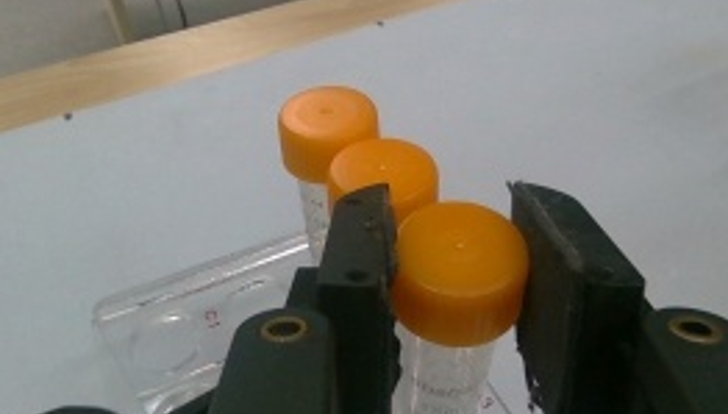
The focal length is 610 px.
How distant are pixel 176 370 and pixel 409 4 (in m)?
0.392

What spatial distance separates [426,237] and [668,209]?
0.730ft

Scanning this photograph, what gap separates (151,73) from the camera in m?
0.410

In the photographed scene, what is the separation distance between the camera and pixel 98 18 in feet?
6.439

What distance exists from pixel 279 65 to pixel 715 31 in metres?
0.281

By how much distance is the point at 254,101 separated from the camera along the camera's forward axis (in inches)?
13.58

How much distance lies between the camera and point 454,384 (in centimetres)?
9.6

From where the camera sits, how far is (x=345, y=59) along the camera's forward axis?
373mm

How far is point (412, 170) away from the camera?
9.5cm

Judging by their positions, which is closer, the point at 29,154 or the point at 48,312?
the point at 48,312

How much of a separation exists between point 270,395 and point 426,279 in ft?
0.099

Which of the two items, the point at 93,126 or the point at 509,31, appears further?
the point at 509,31

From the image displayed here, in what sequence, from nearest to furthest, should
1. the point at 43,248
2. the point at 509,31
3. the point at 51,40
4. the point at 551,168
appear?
the point at 43,248
the point at 551,168
the point at 509,31
the point at 51,40

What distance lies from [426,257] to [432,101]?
26.4 centimetres

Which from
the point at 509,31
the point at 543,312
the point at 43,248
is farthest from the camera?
the point at 509,31

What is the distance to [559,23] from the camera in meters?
0.400

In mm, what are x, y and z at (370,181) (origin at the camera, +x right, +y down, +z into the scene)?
(1, -4, 93)

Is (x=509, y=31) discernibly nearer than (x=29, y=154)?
No

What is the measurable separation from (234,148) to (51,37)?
6.123 feet

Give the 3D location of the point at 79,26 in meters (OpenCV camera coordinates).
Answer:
(-0.884, -0.561, 1.929)

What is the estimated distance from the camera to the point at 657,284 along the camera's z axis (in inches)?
9.41

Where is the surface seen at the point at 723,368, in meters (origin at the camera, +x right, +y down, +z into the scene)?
(0.039, 0.018, 0.063)

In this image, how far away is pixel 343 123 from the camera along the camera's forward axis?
0.381 feet
